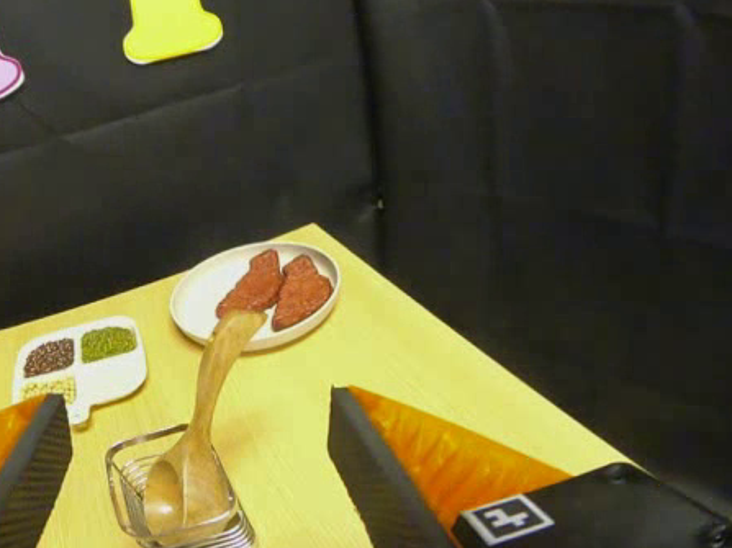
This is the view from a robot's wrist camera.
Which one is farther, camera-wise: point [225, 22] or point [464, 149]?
Point [464, 149]
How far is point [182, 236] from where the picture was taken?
0.826 meters
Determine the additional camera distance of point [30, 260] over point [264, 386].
0.171 meters
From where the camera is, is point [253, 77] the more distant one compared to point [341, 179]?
No
